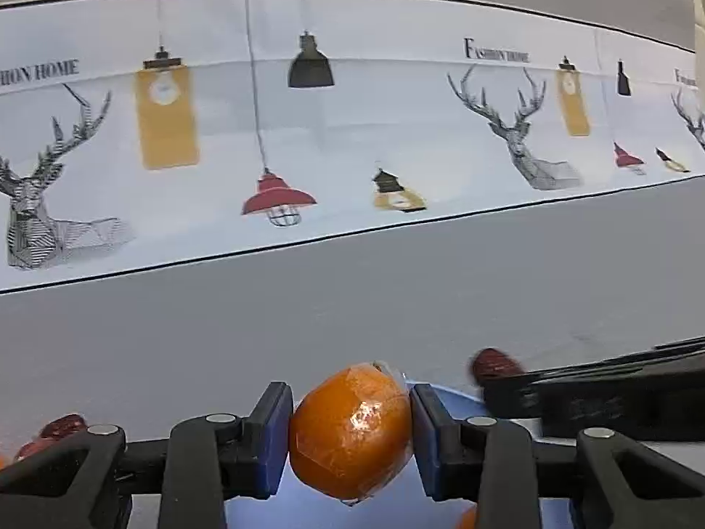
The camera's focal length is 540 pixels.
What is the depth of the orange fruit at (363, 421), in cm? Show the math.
Real size ≈ 3.6 cm
Edge pixels: (304, 482), (400, 385)
Apparent size = √((400 − 304)² + (482 − 385)²) = 136 px
Depth = focal length × real size ÷ apparent size = 540 × 3.6 ÷ 136 = 14.3 cm
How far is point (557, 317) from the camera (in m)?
0.474
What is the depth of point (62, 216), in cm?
47.0
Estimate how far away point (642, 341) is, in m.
0.456
